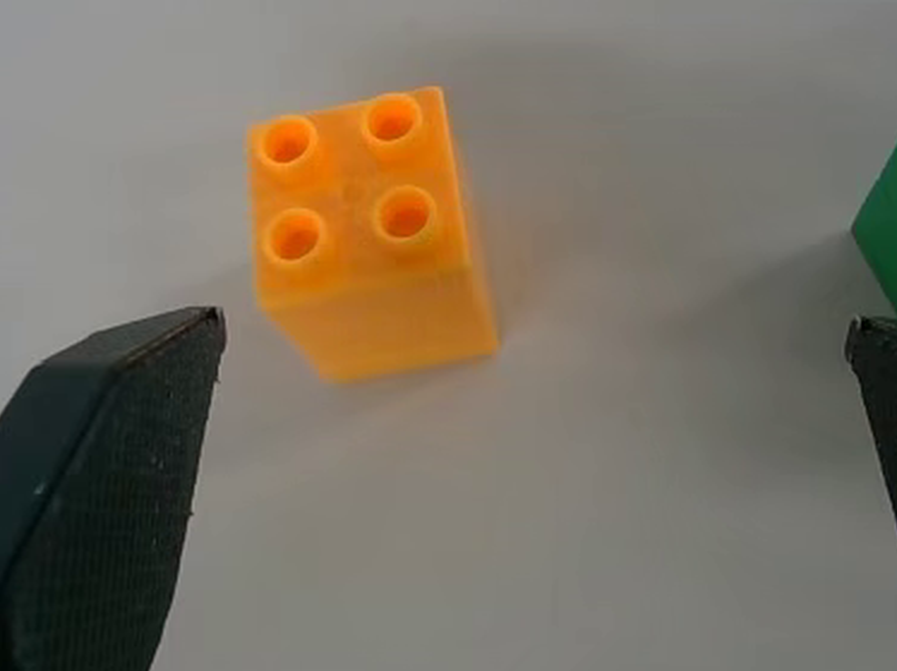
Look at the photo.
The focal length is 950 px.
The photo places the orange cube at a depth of 14.1 cm.
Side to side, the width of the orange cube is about 3.3 cm.
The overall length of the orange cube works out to 4.7 cm.
